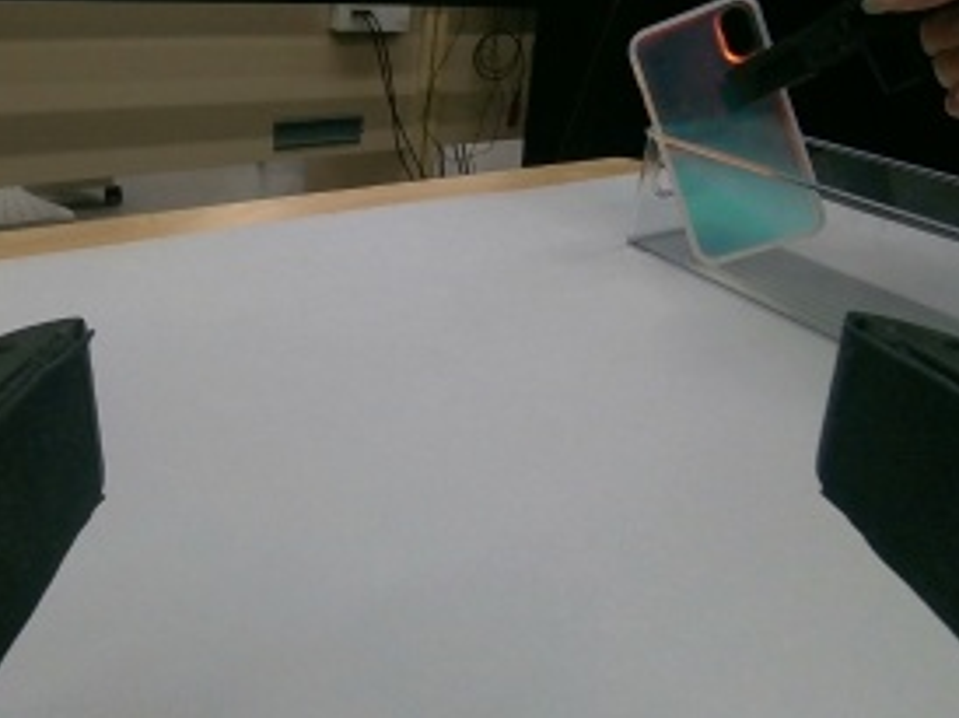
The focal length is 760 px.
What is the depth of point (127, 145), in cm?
143.5
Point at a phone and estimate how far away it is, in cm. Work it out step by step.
Position in the image: (729, 141)
Endpoints: (687, 12), (765, 248)
Span in pixels = sqrt((765 - 687)^2 + (248 - 12)^2) = 249 px
Real span: about 14.2 cm
Depth = focal length * real span / span in pixels = 760 * 14.2 / 249 = 43.3 cm
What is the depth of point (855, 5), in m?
0.365
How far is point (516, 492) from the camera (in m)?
0.261
